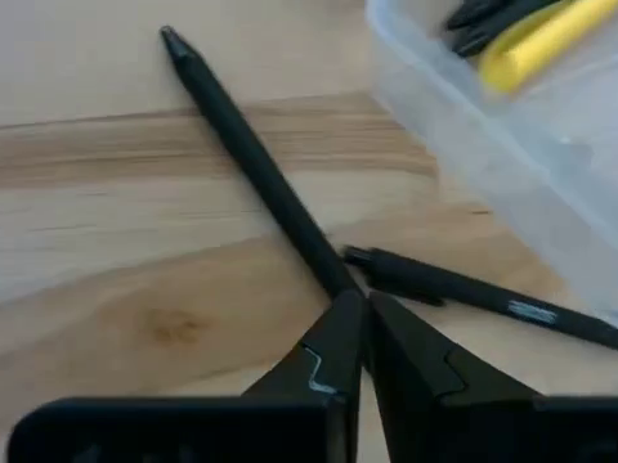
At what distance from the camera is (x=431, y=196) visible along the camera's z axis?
153mm

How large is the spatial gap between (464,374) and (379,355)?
0.089 ft

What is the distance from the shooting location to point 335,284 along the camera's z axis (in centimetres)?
14.2

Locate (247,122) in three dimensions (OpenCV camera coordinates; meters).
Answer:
(-0.020, -0.036, 0.138)

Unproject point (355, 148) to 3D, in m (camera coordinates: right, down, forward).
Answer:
(0.017, -0.029, 0.147)

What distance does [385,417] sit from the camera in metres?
0.085

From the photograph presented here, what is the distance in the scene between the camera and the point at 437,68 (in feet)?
0.502

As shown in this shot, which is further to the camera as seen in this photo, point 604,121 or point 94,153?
point 604,121

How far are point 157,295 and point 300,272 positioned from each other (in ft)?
0.153

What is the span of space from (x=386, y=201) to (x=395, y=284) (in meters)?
0.030

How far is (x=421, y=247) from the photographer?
0.502 feet

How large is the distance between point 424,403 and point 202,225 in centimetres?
9.6

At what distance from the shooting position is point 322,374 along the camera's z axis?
6.3 cm

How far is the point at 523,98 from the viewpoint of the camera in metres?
0.161

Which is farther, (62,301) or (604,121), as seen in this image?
(604,121)

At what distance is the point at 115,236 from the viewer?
0.132 meters

